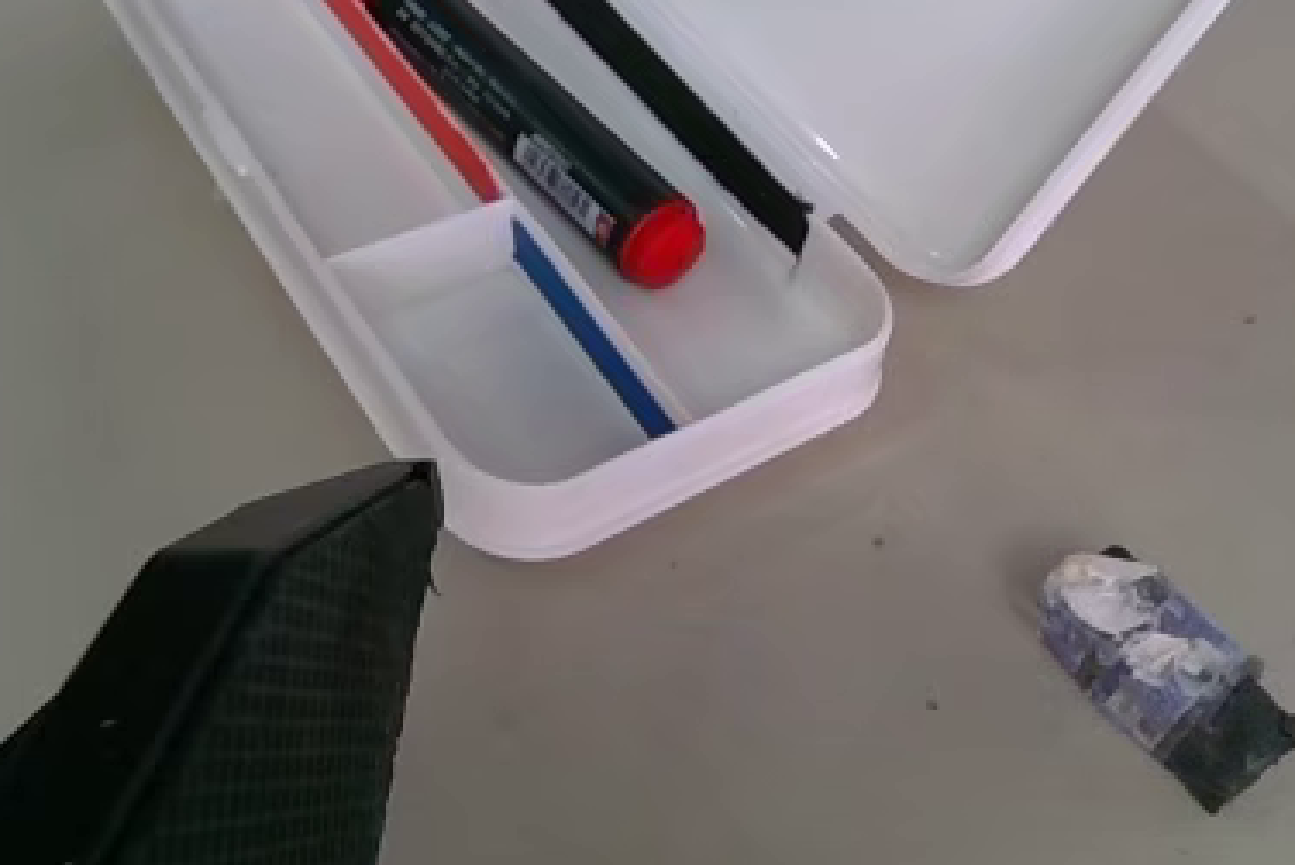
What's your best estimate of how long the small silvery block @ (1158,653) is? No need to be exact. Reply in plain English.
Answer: Roughly 42 mm.
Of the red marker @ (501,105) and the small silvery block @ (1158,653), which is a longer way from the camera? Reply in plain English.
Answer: I'd go with the red marker.
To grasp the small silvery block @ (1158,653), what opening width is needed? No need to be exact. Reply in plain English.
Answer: 22 mm
